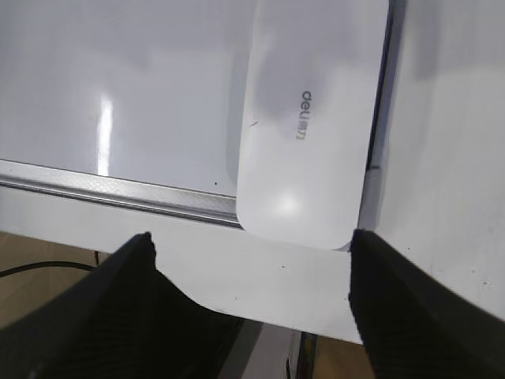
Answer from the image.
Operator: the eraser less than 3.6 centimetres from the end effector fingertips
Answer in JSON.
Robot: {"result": false}
